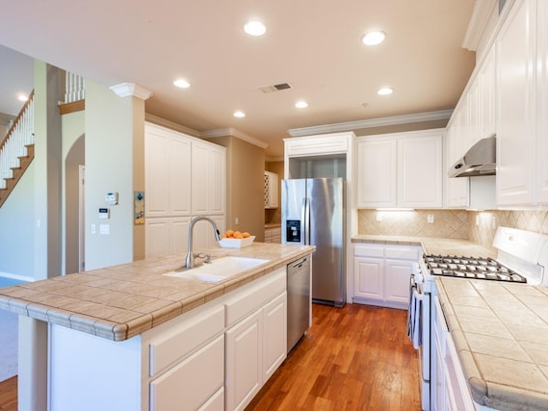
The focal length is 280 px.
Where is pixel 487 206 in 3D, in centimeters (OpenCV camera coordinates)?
(185, 1, 229)

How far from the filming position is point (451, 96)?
10.4 ft

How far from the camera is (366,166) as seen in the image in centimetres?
398

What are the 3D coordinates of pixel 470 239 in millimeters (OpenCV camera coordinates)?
(2581, 440, 3482)

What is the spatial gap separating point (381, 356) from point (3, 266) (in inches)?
268

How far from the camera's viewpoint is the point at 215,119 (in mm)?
4279

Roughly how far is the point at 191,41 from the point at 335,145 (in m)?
2.34

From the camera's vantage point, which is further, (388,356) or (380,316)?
(380,316)

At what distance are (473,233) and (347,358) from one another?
2.30 metres

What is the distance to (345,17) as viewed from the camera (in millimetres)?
1888

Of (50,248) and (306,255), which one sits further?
(50,248)

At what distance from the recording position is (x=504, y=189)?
1.32 m

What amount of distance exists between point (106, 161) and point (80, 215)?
205 cm

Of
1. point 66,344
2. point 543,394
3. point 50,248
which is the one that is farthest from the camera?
point 50,248

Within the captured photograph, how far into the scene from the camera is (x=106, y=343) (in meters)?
1.17

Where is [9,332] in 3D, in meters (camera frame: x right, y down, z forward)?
(-2.83, 1.36, 3.09)

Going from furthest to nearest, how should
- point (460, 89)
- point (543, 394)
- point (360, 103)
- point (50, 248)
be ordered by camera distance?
point (50, 248), point (360, 103), point (460, 89), point (543, 394)

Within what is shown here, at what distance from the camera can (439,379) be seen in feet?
4.41

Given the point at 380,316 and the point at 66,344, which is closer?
the point at 66,344

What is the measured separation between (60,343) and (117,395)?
0.40 metres

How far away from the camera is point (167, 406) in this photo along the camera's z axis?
3.89ft

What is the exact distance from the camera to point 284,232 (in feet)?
13.4

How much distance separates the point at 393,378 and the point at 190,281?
1815 millimetres
